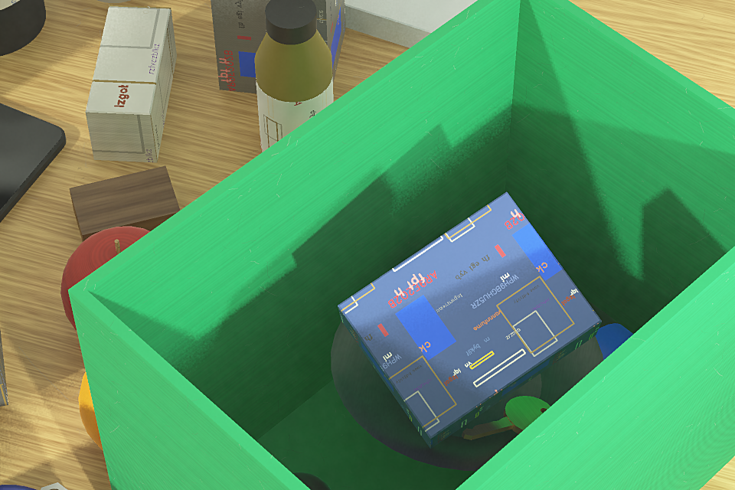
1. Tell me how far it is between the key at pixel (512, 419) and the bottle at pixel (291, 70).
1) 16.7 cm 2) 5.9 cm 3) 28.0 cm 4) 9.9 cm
3
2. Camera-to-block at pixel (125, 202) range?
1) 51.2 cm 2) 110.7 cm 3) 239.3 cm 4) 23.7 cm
2
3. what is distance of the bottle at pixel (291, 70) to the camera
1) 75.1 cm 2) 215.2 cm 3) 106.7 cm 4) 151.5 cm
3
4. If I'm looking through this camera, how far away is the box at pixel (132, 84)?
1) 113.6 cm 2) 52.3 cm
1
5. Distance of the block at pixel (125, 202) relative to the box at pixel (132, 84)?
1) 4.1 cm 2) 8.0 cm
2
